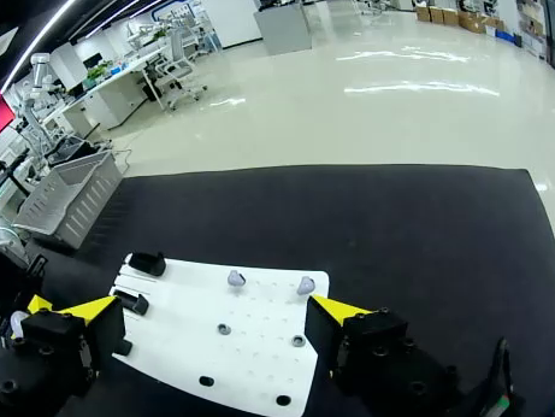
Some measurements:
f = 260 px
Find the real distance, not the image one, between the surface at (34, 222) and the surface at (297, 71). ~289.5 cm
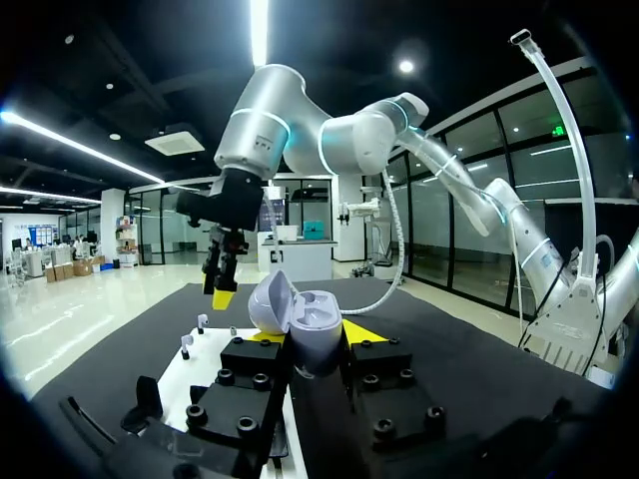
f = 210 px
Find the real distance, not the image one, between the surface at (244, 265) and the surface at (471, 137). ~476.4 cm
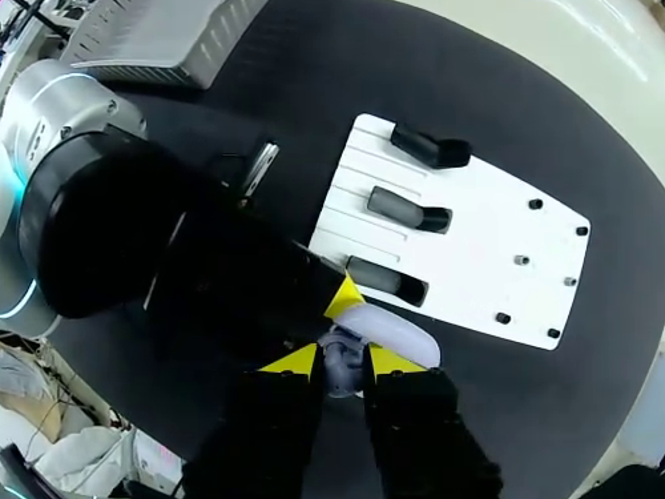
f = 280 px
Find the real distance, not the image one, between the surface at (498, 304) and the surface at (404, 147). ~17.3 cm
